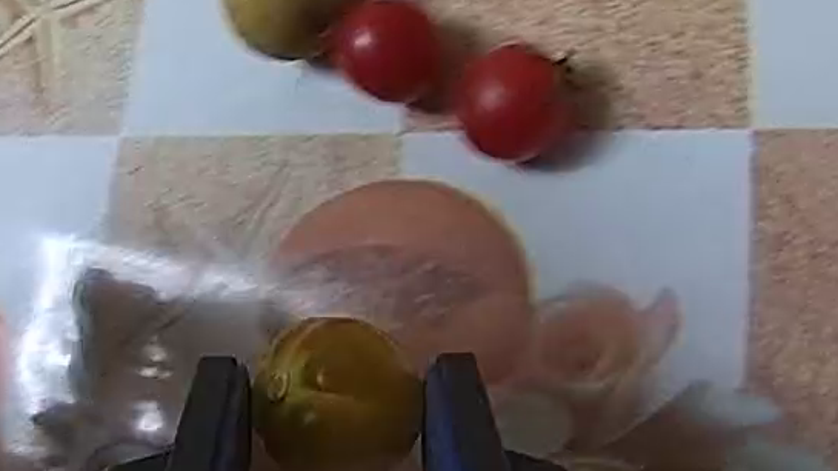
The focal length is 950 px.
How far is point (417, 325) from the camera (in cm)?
16.9
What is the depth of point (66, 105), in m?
0.217
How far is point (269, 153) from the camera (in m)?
0.191
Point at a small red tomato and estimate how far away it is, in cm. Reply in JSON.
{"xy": [383, 39], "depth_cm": 16.8}
